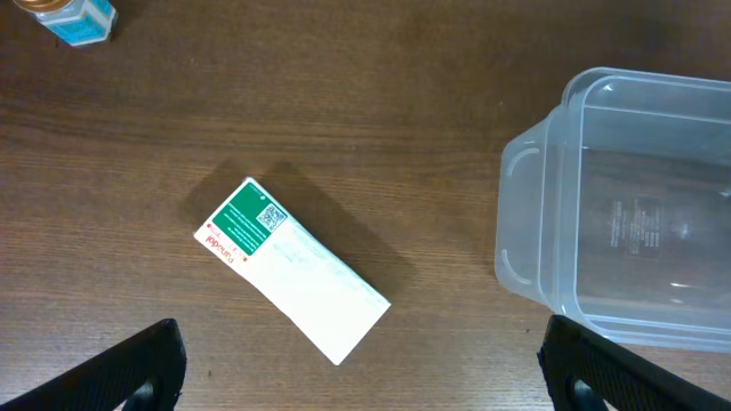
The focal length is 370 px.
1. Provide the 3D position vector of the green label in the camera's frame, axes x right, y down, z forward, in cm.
[-7.3, 0.7, 22.9]
